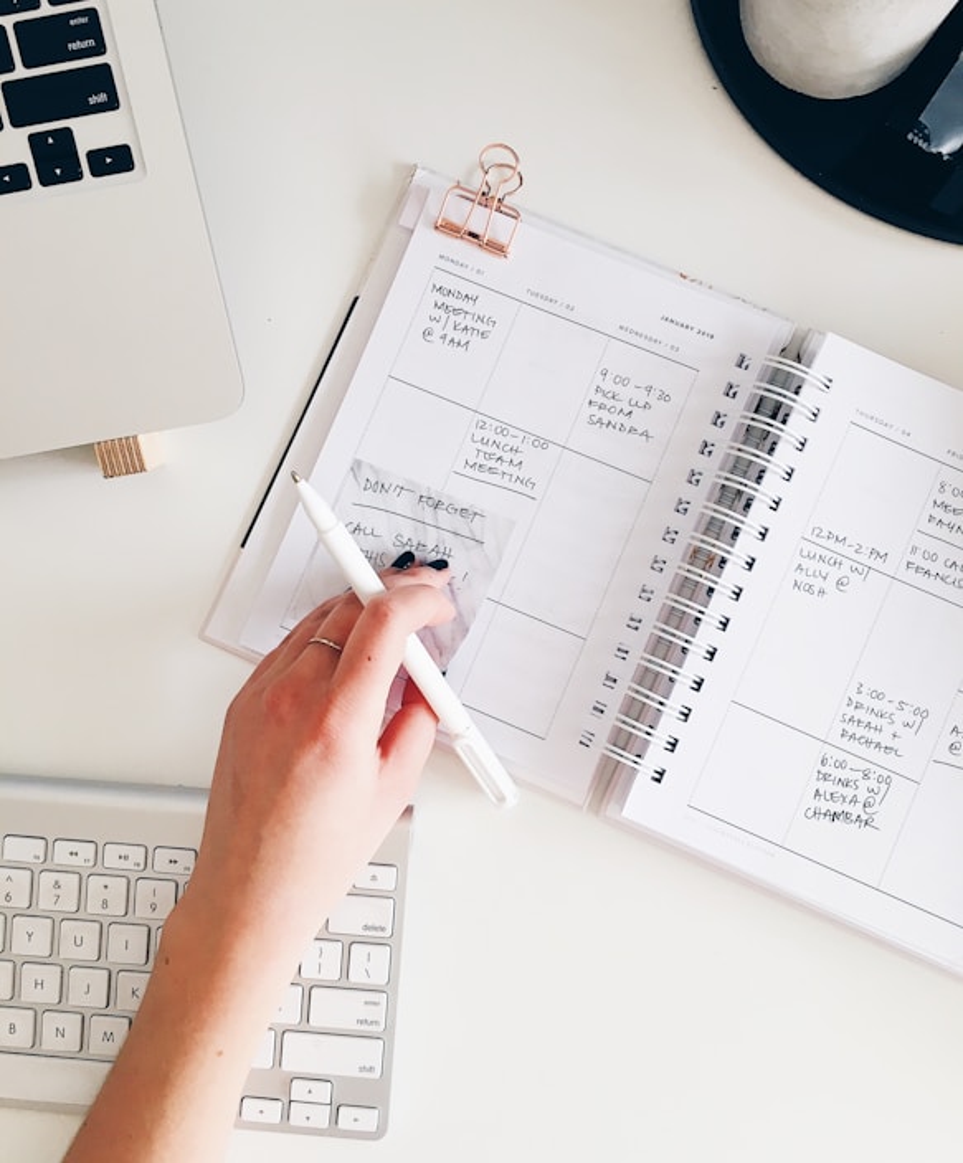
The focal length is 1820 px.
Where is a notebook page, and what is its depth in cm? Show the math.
Pixel: (526, 456)
Endpoints: (486, 734), (565, 233)
Apparent size = sqrt((565 - 486)**2 + (734 - 233)**2) = 507 px
Real size ~ 20.2 cm
Depth = focal length * real size / apparent size = 1820 * 20.2 / 507 = 72.5 cm
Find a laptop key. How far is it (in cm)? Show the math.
Pixel: (60, 38)
Endpoints: (17, 45), (103, 30)
Apparent size = sqrt((103 - 17)**2 + (45 - 30)**2) = 87 px
Real size ~ 3.2 cm
Depth = focal length * real size / apparent size = 1820 * 3.2 / 87 = 66.9 cm
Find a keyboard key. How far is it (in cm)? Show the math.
Pixel: (331, 1054)
Endpoints: (281, 1049), (382, 1059)
Apparent size = sqrt((382 - 281)**2 + (1059 - 1049)**2) = 101 px
Real size ~ 3.9 cm
Depth = focal length * real size / apparent size = 1820 * 3.9 / 101 = 70.3 cm
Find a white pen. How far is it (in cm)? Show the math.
Pixel: (413, 651)
Endpoints: (291, 473), (512, 803)
Apparent size = sqrt((512 - 291)**2 + (803 - 473)**2) = 397 px
Real size ~ 15.0 cm
Depth = focal length * real size / apparent size = 1820 * 15.0 / 397 = 68.8 cm
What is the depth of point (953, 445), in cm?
71.5
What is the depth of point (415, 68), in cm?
73.6
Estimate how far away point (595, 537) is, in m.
0.723
